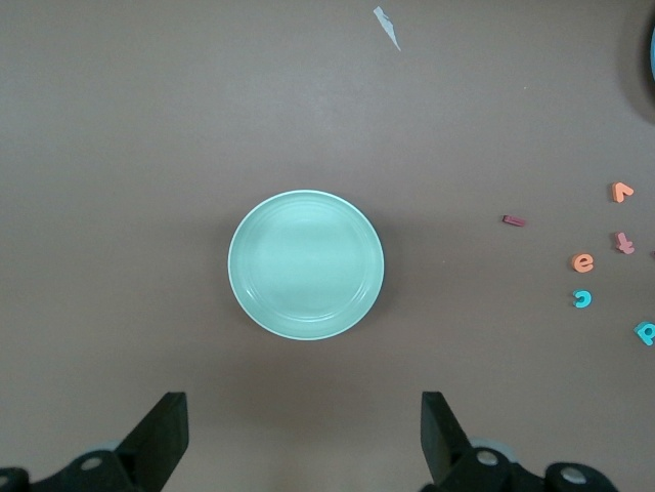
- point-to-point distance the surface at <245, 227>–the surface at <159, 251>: 12.6 centimeters.
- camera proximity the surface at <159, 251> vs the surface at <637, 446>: The surface at <159, 251>.
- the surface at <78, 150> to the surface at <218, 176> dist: 17.5 centimeters.
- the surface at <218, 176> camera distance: 49.8 centimeters.
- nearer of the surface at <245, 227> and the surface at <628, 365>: The surface at <245, 227>.
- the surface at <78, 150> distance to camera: 48.8 centimeters.
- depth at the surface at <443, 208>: 51.1 centimeters.
